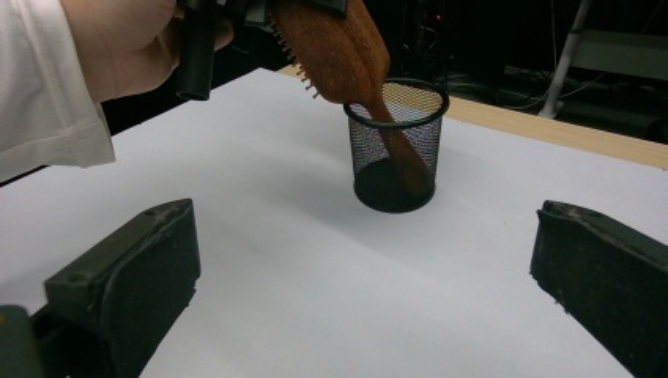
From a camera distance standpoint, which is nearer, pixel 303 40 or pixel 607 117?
pixel 303 40

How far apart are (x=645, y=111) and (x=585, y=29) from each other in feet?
1.769

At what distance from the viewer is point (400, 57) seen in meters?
1.844

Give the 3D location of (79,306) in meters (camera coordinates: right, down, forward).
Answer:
(-0.039, 0.018, 0.052)

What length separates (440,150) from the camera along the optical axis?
397mm

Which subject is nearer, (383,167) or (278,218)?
(383,167)

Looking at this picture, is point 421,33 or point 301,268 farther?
point 421,33

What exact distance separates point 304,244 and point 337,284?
0.052m

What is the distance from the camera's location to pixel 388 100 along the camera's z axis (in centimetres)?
33.4

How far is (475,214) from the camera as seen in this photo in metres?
0.315

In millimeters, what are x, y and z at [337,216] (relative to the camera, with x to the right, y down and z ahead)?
(5, 27, 332)

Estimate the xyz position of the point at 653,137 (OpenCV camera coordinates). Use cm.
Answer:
(72.8, -11.6, 77.5)

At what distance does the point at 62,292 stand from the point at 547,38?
2107 mm

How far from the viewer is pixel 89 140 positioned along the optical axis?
0.235 m

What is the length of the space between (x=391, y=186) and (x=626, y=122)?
1754mm

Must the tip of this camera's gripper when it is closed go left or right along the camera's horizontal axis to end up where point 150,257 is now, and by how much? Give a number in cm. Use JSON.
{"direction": "left", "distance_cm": 4.4}

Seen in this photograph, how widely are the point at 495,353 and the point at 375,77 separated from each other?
0.731ft

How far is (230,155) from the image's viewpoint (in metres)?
0.432

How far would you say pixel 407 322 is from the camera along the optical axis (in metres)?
0.244

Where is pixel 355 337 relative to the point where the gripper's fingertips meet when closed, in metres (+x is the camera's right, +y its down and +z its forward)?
(0.007, 0.098, 0.127)

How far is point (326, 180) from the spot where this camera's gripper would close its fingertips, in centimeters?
26.4

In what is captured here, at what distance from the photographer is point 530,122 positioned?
46.1 centimetres

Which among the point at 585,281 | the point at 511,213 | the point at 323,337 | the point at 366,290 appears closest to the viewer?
the point at 585,281

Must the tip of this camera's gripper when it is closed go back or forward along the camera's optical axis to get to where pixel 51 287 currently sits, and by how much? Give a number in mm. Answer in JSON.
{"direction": "back", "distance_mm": 61}

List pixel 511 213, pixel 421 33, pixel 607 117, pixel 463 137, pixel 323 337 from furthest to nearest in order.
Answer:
pixel 421 33 > pixel 607 117 > pixel 463 137 > pixel 511 213 > pixel 323 337

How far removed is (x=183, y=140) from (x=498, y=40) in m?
1.632

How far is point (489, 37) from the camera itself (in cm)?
167.2
